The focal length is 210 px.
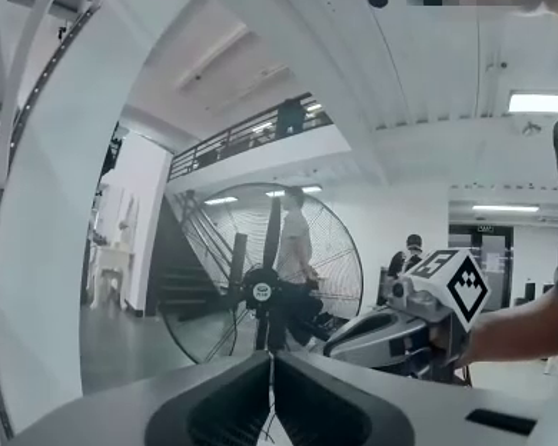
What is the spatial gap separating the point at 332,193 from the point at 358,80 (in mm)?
2205

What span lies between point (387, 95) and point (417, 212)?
1.946 m

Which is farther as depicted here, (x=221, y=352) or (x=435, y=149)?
(x=435, y=149)

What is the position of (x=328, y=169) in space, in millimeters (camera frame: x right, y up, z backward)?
(880, 963, -3789)

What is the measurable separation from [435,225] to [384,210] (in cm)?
83.1

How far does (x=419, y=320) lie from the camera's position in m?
0.183

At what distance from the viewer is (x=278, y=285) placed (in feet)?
2.476

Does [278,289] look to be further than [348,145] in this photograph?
No

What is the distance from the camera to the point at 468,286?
7.15 inches

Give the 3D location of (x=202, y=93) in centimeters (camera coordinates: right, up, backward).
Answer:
(-192.4, 336.9, -497.9)

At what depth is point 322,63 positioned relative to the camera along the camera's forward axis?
156.4 centimetres

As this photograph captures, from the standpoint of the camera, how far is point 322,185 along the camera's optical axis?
3.960m

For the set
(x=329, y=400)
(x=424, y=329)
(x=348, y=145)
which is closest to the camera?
(x=329, y=400)

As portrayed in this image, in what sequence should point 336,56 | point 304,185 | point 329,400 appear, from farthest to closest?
point 304,185 > point 336,56 > point 329,400

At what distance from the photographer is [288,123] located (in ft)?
12.307

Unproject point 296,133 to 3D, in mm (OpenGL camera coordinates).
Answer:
(301, 1489, -3479)

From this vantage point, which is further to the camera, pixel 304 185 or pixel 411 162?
pixel 304 185

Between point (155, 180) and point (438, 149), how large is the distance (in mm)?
3637

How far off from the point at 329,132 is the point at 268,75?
267.8 cm

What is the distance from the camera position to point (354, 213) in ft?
11.739

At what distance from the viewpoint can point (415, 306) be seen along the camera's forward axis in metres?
0.201

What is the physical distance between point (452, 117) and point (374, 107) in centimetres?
89.3

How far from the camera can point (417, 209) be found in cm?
309.4
